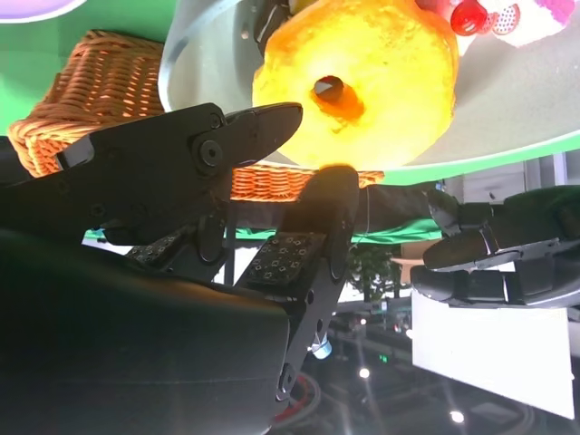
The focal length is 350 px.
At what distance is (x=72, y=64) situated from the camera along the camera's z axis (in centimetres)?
23.2

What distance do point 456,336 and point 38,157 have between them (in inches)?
99.19

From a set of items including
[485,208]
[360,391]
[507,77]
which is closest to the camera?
[507,77]

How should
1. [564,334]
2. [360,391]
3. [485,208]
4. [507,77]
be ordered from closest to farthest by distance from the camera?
[507,77] < [485,208] < [564,334] < [360,391]

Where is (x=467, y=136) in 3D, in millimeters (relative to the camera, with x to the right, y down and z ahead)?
(108, -50, 218)

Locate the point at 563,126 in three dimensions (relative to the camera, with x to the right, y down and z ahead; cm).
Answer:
(13.1, -4.4, 16.9)

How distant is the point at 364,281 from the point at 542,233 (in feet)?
13.761

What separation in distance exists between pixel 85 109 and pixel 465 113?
231 millimetres

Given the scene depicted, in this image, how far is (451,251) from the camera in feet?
0.750

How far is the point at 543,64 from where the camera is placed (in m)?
0.179

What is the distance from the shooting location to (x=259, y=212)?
3.044 feet

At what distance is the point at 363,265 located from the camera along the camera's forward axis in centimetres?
418.5

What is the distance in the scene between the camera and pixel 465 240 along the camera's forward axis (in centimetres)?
22.6

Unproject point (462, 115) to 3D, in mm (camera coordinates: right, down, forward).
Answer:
(106, -63, 219)

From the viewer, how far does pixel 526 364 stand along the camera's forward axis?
74.80 inches

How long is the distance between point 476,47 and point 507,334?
222.7cm

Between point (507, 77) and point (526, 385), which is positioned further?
point (526, 385)

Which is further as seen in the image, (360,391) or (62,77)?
(360,391)

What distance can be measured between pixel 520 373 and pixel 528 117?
2269 millimetres

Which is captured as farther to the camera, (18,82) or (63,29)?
(18,82)

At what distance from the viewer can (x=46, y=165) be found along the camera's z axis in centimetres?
24.5

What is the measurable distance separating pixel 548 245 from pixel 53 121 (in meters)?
0.294

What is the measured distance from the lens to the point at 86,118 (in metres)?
0.202
